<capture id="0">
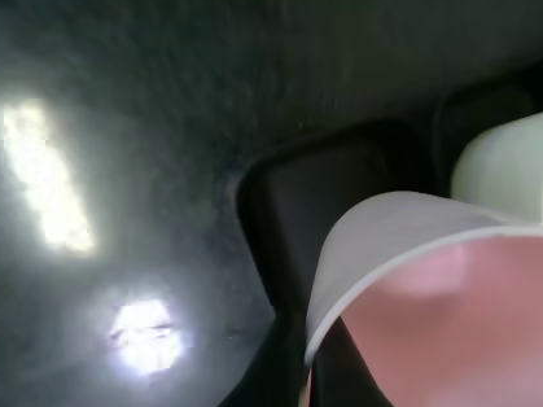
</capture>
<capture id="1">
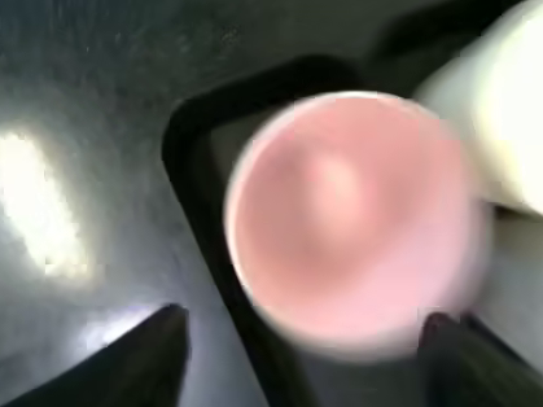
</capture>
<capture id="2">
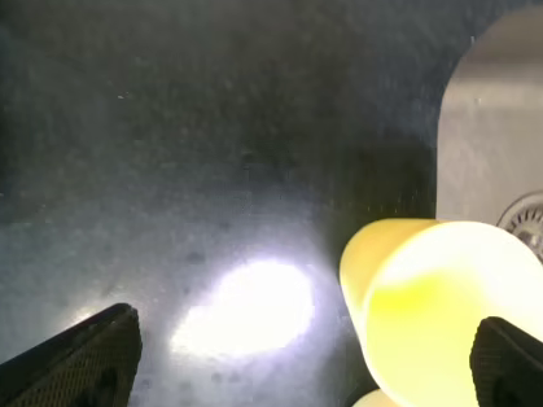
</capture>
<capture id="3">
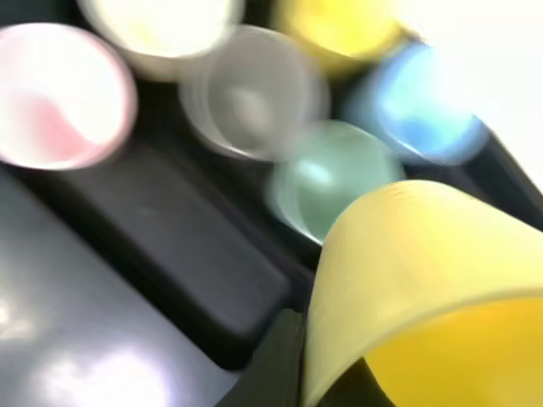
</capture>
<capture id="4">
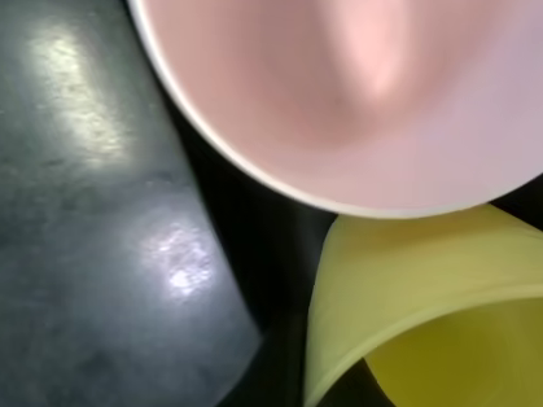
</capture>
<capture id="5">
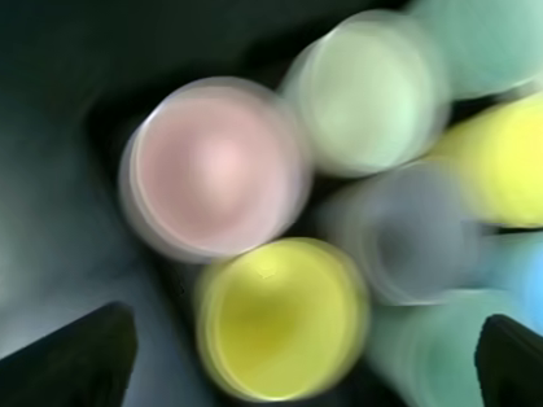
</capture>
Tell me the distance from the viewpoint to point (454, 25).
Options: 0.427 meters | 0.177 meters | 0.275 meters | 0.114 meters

0.275 meters

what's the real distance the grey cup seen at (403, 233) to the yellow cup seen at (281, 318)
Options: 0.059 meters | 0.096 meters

0.096 meters

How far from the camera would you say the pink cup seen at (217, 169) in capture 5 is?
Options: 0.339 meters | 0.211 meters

0.211 meters

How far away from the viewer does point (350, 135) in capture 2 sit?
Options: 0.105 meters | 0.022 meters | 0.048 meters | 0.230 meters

0.230 meters

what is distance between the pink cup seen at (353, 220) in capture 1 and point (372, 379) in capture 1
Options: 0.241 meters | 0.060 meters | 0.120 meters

0.120 meters

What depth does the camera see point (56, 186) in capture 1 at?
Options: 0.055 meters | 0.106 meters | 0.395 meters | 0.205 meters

0.205 meters

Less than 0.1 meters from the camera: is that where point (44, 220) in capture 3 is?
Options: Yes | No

No

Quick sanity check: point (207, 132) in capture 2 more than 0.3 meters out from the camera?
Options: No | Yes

No

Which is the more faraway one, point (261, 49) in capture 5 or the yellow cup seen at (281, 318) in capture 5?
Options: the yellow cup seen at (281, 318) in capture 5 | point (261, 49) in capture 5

point (261, 49) in capture 5

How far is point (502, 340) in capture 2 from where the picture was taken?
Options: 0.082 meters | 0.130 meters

0.082 meters

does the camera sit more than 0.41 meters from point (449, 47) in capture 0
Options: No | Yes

No

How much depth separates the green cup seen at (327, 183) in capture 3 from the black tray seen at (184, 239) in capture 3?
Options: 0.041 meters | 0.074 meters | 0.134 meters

0.041 meters

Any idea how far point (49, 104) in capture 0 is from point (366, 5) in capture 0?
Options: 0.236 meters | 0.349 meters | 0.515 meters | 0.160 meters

0.160 meters

